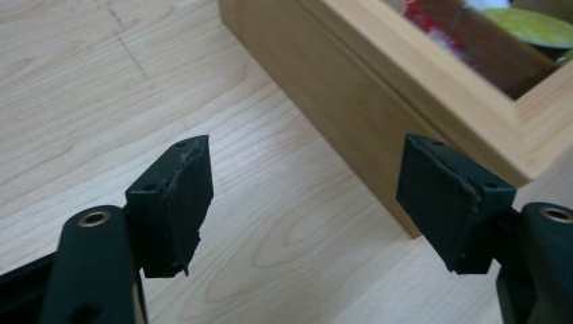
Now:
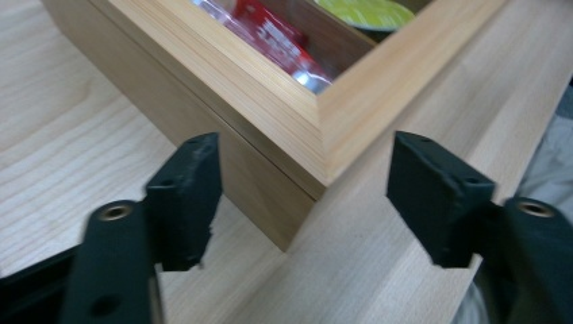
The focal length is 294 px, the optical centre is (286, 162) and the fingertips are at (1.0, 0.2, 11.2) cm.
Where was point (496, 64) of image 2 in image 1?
out of view
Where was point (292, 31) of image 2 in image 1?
[455, 41]
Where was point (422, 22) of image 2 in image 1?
out of view
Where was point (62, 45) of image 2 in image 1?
[224, 33]
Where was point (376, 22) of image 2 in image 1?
[547, 38]
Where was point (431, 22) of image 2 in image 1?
out of view
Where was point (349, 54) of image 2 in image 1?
[513, 68]
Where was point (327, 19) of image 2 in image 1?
[497, 33]
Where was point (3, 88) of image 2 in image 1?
[182, 66]
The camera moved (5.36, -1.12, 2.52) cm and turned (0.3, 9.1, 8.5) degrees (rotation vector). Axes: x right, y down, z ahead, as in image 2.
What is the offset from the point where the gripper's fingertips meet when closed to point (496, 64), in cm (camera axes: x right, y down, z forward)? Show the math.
Match in image 1: out of view, so can't triangulate
Depth by eye ≈ 26.3 cm
Right of the camera ≈ 19.0 cm
Down from the camera ≈ -8.9 cm
From the fingertips = (right, down, depth) - fingertips = (19.0, -8.9, 26.3) - (1.0, 0.2, 11.2) = (18.0, -9.1, 15.1) cm
Between the fingers? no
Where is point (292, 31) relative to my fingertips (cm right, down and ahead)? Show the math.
Match in image 1: (455, 41)
Lens distortion: small
With the camera's turn undone = (455, 41) rotated by (-0.3, -9.1, -8.5) degrees = (380, 32)
Disparity in x = 380 - 292 = 88 px
Pixels from centre = 380 - 286 = 94 px
Depth = (focal length · move right - pixels from centre · move ahead) / disparity = (294 · 5.36 - 94 · 2.52) / 88 = (1575.84 - 236.88) / 88 = 1338.96 / 88 = 15.2 cm
Right of the camera = (x - centre x) · depth / focal length = (292 - 286) · 15.2 / 294 = 0.3 cm
Down from the camera = (y - centre y) · depth / focal length = (31 - 162) · 15.2 / 294 = -6.8 cm
From the fingertips = (right, down, depth) - fingertips = (0.3, -6.8, 15.2) - (1.0, 0.2, 11.2) = (-0.7, -7.0, 4.0) cm
Between the fingers? no
